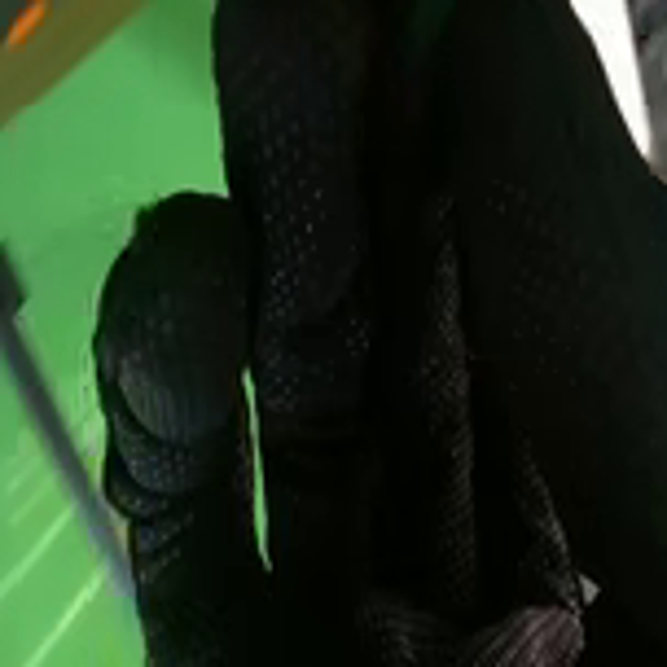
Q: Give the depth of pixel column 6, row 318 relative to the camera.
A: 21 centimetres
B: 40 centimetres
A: B
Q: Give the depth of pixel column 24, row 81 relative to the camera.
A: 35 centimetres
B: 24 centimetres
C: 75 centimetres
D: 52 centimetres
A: A
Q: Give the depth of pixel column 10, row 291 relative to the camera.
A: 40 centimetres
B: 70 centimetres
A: A
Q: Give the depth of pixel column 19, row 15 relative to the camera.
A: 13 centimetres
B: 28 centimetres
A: B
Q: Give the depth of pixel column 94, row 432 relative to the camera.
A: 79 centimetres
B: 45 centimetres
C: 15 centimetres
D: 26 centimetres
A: B
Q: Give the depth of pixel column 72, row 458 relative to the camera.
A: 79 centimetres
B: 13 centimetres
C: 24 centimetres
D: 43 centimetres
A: D
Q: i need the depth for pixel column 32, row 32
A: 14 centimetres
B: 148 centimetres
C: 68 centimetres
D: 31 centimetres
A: D
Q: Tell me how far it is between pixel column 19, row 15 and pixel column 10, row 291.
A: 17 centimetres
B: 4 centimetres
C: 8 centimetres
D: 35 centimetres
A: A
